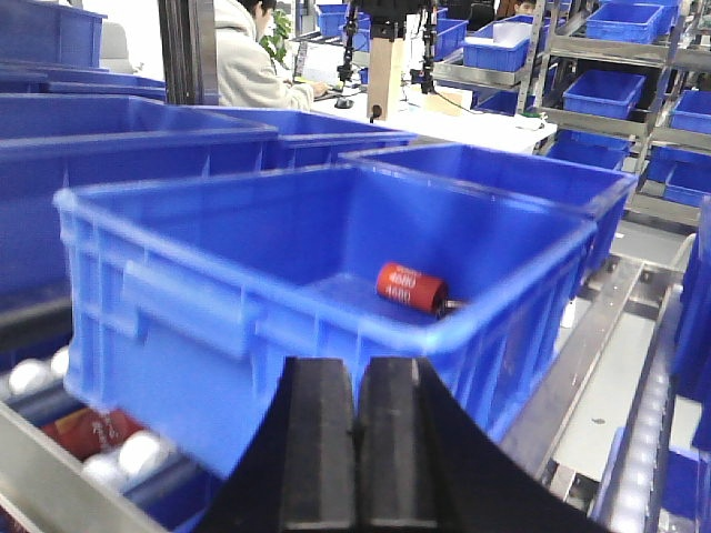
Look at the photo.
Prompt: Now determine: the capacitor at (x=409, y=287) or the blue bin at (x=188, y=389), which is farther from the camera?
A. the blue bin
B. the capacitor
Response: B. the capacitor

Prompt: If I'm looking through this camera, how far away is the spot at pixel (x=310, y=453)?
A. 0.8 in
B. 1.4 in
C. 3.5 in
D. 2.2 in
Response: C. 3.5 in

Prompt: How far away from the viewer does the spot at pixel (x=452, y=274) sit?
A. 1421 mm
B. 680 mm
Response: B. 680 mm

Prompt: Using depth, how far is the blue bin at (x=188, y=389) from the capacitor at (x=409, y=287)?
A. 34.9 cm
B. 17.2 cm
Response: A. 34.9 cm

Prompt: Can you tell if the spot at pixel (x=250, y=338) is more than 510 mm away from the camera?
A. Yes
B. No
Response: B. No

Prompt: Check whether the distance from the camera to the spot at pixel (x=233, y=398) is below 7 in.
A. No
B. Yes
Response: A. No

